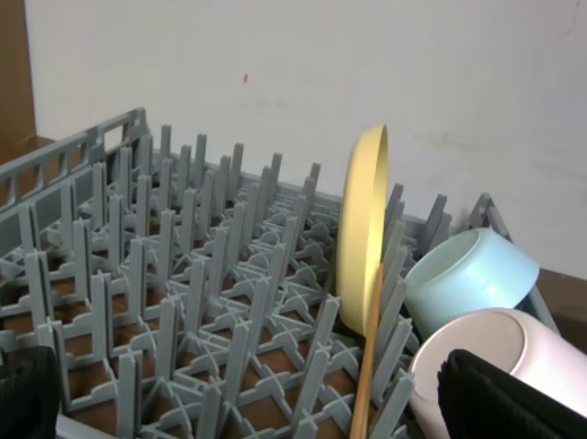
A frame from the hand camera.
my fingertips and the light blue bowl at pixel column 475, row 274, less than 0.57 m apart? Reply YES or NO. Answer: YES.
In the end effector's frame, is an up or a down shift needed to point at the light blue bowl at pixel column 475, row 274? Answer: Down.
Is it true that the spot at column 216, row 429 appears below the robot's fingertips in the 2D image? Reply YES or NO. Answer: YES.
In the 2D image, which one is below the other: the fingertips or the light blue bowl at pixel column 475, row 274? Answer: The fingertips.
